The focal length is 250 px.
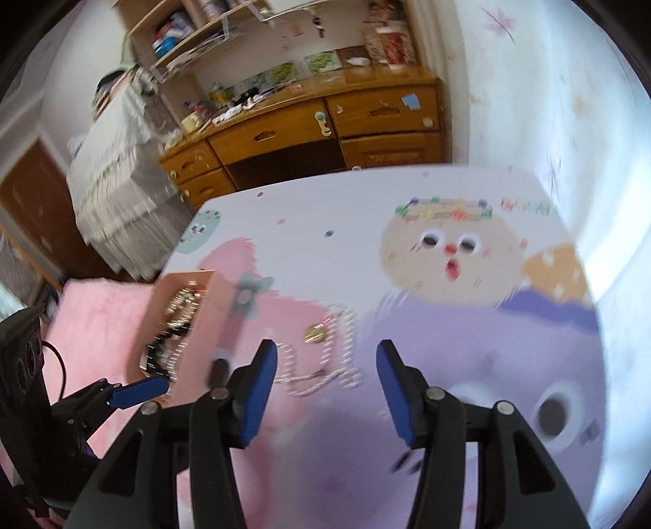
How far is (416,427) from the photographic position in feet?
0.21

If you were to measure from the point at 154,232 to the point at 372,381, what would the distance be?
1.51m

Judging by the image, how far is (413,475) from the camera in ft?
0.48

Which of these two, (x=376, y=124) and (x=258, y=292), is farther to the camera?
(x=376, y=124)

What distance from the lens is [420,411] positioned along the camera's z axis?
0.07 meters

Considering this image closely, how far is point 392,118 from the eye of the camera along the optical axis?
615 mm

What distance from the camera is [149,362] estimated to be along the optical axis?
10.04 inches

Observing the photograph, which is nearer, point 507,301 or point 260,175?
point 507,301

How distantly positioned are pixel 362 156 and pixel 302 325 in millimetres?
699

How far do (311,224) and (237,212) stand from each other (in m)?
0.17

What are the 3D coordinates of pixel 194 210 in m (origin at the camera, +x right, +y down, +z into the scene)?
(-0.737, -0.387, 1.213)

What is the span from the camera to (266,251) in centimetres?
33.8

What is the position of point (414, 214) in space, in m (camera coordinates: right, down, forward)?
(0.111, -0.083, 0.295)

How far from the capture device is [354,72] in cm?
68.8

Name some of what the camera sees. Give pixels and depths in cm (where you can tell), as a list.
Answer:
- blurred necklace (349, 330)
- box (216, 309): 27.4 cm

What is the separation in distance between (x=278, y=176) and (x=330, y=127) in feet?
1.72

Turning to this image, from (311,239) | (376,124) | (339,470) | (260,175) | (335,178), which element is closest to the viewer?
(339,470)

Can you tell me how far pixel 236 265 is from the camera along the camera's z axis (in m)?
0.34
